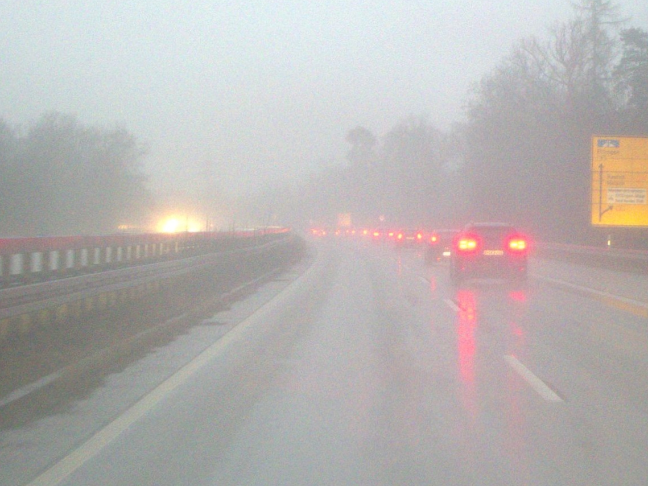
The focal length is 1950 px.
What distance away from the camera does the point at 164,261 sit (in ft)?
119

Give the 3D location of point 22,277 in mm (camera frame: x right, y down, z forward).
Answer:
(-3412, 390, 22239)

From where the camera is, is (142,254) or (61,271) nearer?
(61,271)

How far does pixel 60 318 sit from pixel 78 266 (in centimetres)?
143

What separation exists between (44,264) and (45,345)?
3.29 meters

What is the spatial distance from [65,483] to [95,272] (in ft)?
53.2

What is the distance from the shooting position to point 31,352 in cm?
2040

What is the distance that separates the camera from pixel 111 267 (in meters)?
29.2

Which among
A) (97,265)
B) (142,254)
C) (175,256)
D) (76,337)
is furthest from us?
(175,256)

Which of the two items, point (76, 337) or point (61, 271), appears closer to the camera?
point (76, 337)

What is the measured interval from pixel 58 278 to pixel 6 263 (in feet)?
13.0

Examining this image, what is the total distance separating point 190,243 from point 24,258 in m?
18.9

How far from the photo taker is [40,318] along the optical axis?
23.7 metres

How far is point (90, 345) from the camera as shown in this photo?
21543 millimetres

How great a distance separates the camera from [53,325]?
2414 cm

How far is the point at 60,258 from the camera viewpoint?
24.9 meters

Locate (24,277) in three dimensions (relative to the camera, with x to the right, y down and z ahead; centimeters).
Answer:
(-340, 39, 2232)

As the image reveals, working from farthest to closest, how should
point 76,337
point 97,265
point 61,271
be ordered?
point 97,265
point 61,271
point 76,337

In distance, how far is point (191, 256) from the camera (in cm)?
4146

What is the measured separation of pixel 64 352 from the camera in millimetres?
20143

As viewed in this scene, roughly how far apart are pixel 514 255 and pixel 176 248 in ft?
40.3

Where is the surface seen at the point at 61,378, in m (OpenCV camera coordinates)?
(-2.29, 1.17, 17.07)
